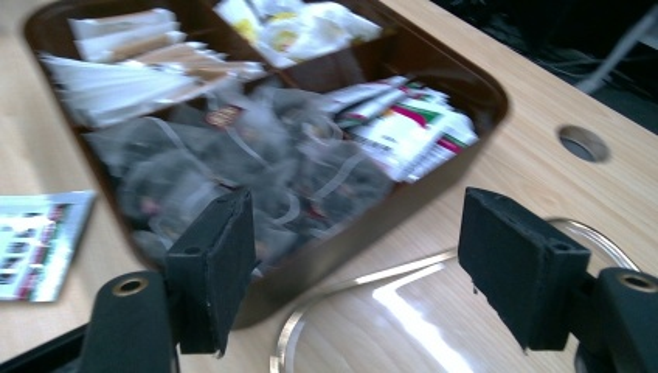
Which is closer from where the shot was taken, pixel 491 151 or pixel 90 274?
pixel 90 274

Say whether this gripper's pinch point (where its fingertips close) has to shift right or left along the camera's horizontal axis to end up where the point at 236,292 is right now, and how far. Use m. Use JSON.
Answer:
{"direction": "left", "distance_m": 0.031}

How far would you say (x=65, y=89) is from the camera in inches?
7.69

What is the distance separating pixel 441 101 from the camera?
0.249m

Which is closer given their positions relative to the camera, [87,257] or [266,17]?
[87,257]

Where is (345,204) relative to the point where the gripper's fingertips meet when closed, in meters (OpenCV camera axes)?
(0.000, 0.001, 0.068)

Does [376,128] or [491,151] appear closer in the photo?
[376,128]

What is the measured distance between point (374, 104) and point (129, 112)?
0.153 meters

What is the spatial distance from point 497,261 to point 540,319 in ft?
0.052

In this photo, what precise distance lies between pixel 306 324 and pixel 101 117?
16.3 cm

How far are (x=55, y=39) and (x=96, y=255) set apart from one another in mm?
156

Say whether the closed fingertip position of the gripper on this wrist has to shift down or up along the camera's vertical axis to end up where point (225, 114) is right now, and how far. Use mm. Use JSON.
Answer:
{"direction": "up", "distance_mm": 50}

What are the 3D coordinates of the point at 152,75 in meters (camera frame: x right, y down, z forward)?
(-0.111, -0.071, 0.212)

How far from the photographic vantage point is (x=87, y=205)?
0.677 ft

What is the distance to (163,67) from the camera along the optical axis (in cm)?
21.7

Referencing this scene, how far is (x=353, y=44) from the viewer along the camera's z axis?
26.7 centimetres

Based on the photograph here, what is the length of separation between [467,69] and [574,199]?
138 millimetres

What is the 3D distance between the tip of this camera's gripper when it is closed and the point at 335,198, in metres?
0.067

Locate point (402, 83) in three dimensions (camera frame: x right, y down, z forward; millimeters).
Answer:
(56, -77, 250)

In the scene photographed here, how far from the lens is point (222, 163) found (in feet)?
0.586

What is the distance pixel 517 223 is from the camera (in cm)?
7.6

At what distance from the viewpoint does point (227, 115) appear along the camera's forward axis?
0.626 ft

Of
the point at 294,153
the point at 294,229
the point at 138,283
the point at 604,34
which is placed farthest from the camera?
the point at 604,34

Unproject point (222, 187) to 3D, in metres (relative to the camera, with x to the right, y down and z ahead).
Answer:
(-0.053, 0.000, 0.169)

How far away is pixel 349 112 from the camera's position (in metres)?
0.226

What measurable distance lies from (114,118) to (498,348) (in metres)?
0.255

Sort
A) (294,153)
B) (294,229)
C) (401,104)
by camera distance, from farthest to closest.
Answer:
(401,104) → (294,153) → (294,229)
